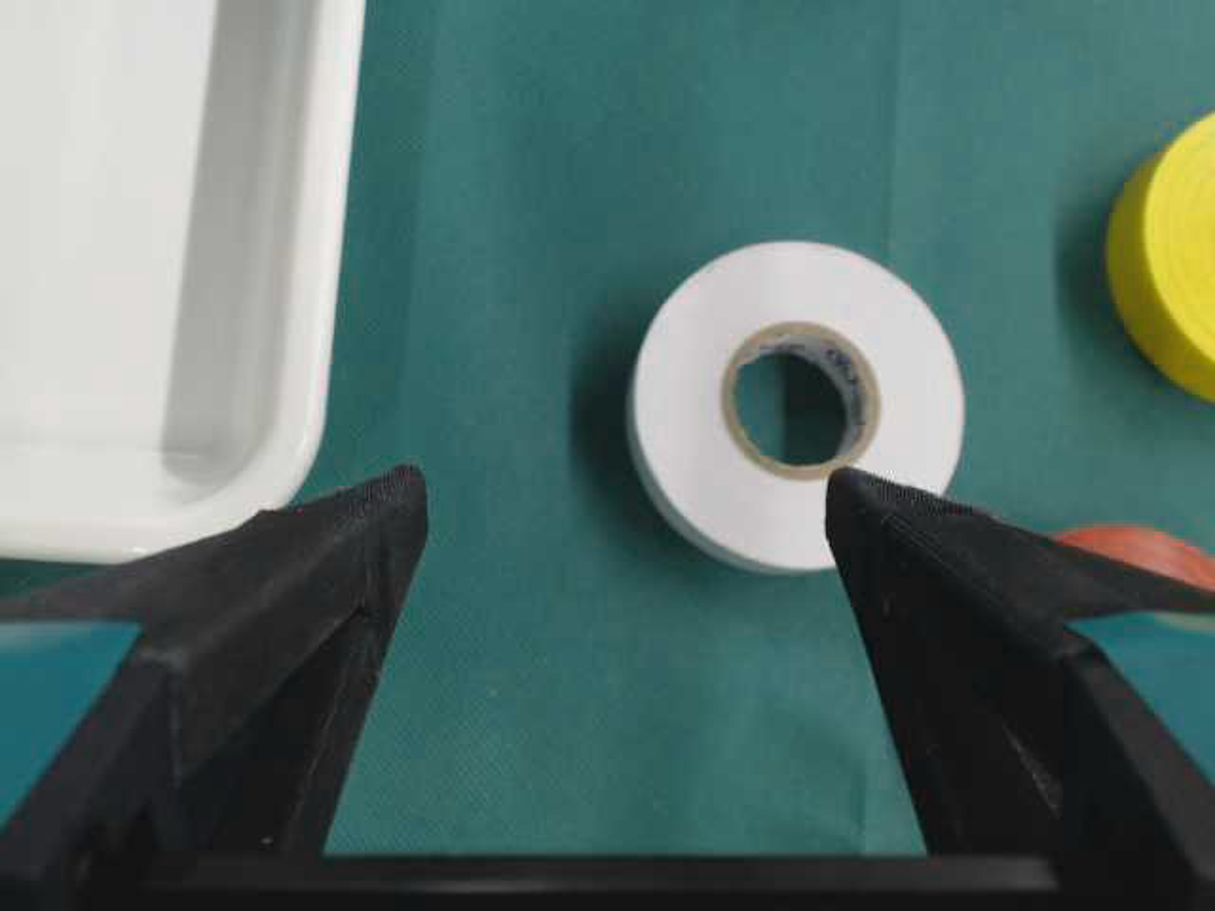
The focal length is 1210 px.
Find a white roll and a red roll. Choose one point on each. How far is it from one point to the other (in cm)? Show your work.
White roll: pixel (817, 302), depth ≈ 27.6 cm
Red roll: pixel (1136, 545), depth ≈ 27.1 cm
Gap across the image ≈ 9.0 cm
Depth gap = 27.6 - 27.1 = 0.5 cm
Distance = √(gap across the image² + depth gap²) = √(9.0² + 0.5²) = 9.0 cm
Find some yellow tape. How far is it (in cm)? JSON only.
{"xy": [1162, 226], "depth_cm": 28.9}
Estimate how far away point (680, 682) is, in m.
0.274
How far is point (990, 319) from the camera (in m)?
0.298
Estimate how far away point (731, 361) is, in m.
0.271
